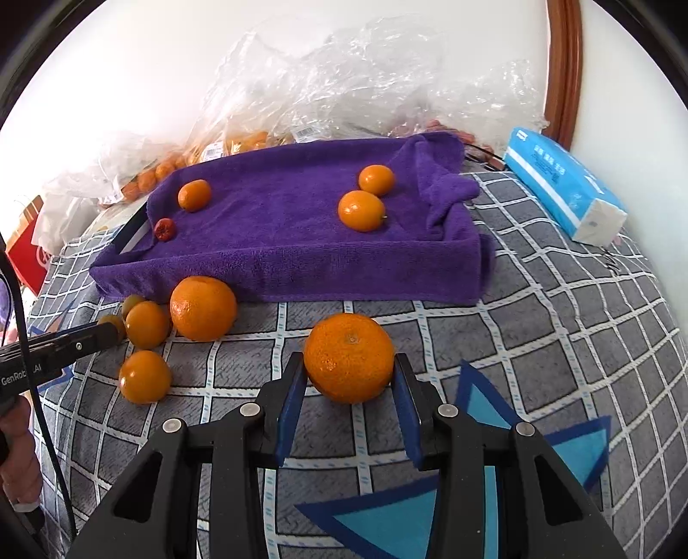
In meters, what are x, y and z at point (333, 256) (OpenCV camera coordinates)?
(-0.008, -0.020, 0.146)

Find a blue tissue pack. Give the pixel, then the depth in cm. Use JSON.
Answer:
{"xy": [563, 185], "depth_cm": 17.9}

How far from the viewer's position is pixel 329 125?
0.302m

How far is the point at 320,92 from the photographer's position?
0.279 metres

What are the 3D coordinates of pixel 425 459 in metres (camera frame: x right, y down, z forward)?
(0.021, 0.046, 0.061)

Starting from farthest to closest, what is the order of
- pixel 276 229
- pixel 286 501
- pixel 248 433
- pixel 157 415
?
pixel 276 229 → pixel 157 415 → pixel 286 501 → pixel 248 433

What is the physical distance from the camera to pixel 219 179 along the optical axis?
0.290 m

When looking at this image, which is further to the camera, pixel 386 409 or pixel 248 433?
pixel 386 409

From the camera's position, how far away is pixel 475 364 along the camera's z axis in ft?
0.420

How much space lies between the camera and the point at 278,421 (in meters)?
0.070

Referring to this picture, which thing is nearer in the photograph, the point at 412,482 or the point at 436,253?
the point at 412,482

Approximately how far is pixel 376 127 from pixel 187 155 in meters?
0.325

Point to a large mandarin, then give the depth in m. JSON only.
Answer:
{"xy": [349, 356], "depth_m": 0.098}

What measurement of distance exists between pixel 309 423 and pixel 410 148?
0.281 metres

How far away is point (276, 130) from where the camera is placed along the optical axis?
0.308m

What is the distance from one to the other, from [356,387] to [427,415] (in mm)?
32

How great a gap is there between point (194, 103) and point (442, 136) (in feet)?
1.468

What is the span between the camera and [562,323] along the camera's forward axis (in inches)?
4.83

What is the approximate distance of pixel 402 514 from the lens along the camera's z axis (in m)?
0.081
